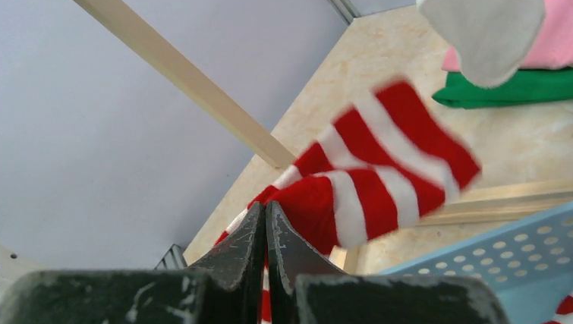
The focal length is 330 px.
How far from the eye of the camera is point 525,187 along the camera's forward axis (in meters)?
0.284

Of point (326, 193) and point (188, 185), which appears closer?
point (326, 193)

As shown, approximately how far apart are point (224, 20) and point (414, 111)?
0.640 meters

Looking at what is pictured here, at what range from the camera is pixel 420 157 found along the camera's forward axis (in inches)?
6.89

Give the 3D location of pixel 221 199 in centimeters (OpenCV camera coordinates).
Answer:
(-16.2, 9.2, 81.0)

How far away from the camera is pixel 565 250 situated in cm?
24.7

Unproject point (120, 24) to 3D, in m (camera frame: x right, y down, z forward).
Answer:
(-0.140, -0.116, 0.269)

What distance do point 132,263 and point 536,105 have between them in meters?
0.796

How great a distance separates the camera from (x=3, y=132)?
0.576m

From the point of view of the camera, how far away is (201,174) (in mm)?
773

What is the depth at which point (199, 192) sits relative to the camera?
78.1cm

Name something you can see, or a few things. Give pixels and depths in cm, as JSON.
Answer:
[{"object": "red-and-white striped sock", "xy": [379, 168], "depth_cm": 17.0}]

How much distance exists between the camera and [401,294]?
0.032m

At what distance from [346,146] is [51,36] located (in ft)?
2.135

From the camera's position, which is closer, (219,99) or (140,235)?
(219,99)

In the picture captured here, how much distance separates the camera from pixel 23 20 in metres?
0.554

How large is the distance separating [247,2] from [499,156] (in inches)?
23.70

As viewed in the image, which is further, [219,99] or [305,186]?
[219,99]
